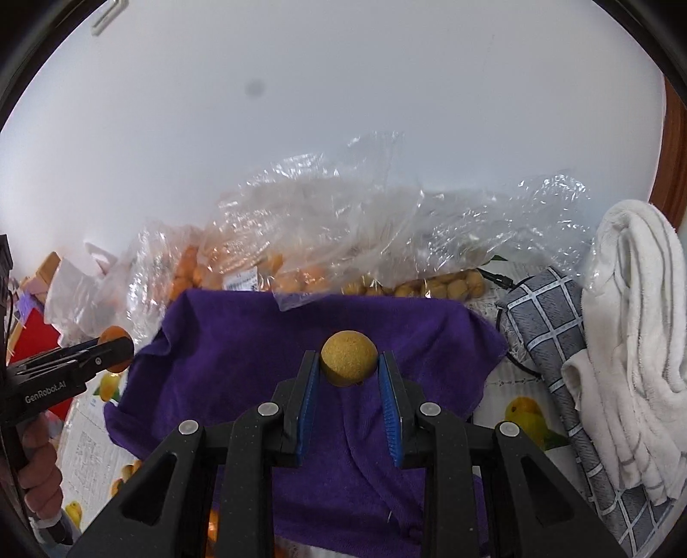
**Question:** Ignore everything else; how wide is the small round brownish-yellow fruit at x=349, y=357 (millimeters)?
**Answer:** About 26 mm across.

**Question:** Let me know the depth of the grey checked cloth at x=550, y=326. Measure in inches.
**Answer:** Estimated at 7.2 in.

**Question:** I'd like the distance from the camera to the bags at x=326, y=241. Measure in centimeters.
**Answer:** 26.8 cm.

